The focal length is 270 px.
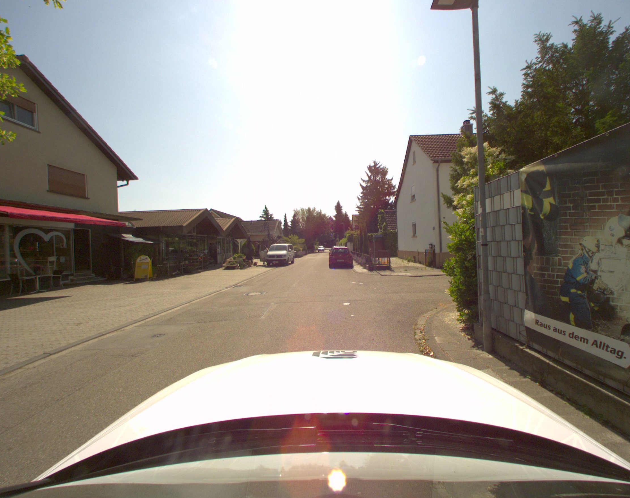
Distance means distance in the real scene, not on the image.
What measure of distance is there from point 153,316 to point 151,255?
40.4ft

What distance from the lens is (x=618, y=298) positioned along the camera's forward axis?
199 cm

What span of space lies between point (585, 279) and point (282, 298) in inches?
279

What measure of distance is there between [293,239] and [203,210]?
102 feet

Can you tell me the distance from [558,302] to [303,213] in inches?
2650

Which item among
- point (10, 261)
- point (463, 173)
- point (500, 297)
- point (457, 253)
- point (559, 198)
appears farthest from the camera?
point (10, 261)

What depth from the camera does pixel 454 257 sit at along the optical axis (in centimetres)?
457

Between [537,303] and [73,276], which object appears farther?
[73,276]

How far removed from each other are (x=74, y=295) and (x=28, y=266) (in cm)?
339

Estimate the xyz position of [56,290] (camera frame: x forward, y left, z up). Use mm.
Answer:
(12766, 11272, -1786)

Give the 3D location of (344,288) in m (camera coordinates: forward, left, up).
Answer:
(9.81, -1.10, -1.41)

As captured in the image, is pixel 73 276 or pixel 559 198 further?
pixel 73 276

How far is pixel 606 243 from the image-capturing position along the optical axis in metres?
2.08

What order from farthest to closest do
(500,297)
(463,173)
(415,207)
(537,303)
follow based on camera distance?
1. (415,207)
2. (463,173)
3. (500,297)
4. (537,303)

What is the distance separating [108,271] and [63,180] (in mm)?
5126

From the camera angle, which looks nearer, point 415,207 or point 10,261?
point 10,261

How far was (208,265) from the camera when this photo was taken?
24.8m

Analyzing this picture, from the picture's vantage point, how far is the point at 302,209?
72055 mm

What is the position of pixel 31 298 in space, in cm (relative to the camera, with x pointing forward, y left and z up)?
(1086, 1049, -180)

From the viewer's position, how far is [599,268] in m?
2.15

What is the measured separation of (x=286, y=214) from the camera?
63651 mm

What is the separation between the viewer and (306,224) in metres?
66.3

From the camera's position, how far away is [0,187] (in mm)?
11624
